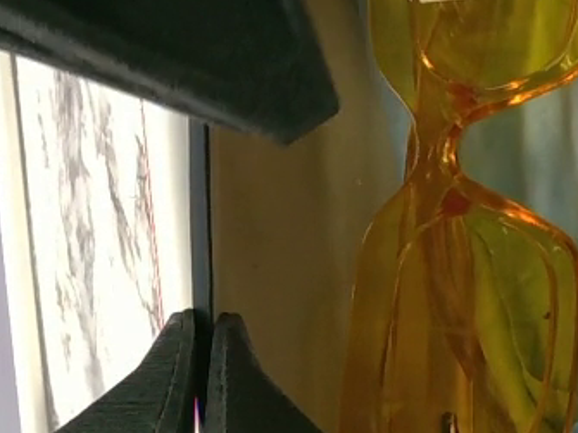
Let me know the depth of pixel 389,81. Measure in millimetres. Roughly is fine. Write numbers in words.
One hundred fifty-three millimetres

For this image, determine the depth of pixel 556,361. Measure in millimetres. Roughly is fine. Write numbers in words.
One hundred thirty-four millimetres

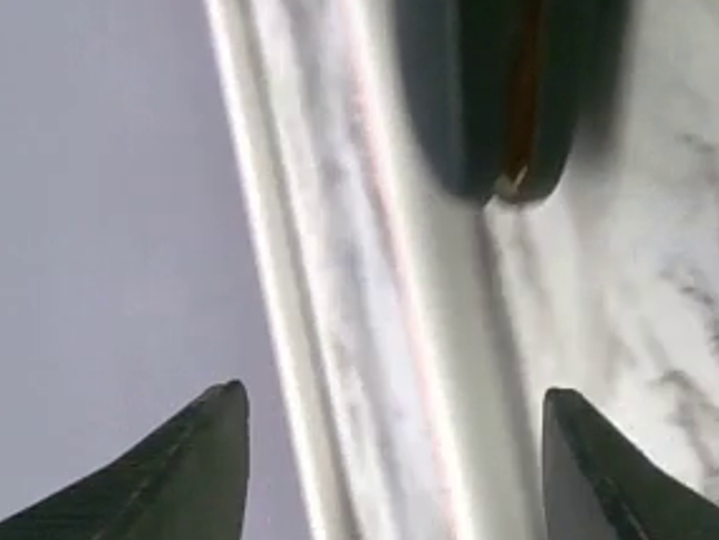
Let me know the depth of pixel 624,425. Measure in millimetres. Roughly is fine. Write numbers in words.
Two hundred fifty-one millimetres

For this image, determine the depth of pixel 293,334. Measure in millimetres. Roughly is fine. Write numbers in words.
Six hundred ninety millimetres

